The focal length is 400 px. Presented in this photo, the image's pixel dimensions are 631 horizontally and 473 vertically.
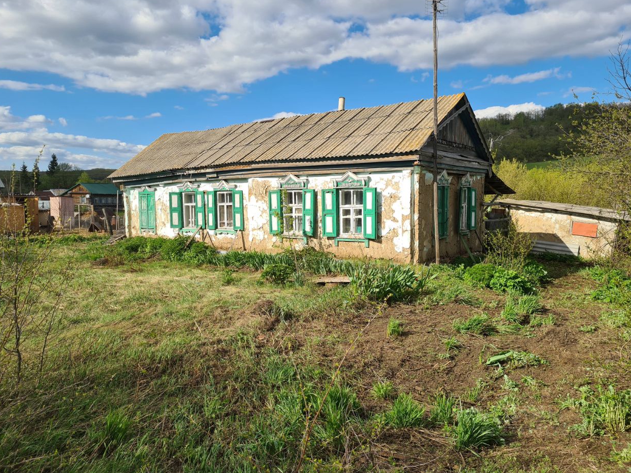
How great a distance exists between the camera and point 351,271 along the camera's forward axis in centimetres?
777

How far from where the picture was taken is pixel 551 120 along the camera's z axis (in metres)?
35.5

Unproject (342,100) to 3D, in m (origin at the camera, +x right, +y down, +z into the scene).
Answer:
(1.02, -5.12, 15.03)

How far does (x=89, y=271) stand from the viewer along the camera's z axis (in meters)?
11.2

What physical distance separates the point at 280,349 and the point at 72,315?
3911mm

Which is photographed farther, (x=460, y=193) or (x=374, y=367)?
(x=460, y=193)

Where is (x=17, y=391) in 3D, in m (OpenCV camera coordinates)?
(-2.61, 1.35, 3.51)

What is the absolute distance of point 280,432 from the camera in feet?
10.9

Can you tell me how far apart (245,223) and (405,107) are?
244 inches

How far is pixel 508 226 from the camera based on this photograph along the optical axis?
44.6ft

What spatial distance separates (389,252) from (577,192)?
13.7 metres

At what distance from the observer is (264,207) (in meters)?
12.5

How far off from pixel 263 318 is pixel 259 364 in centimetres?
122

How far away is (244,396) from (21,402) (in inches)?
72.0

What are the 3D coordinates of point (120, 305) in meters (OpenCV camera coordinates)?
(-3.53, 1.24, 7.25)

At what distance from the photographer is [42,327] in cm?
586

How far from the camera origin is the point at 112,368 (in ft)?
14.5

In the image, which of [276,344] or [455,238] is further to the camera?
[455,238]

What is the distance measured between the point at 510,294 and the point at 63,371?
7.20 meters

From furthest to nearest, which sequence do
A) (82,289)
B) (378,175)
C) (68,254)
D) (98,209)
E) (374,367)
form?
(98,209)
(68,254)
(378,175)
(82,289)
(374,367)

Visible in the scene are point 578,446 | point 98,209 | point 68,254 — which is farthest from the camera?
point 98,209

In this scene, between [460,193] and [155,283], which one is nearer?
[155,283]

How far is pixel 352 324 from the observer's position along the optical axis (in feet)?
19.2
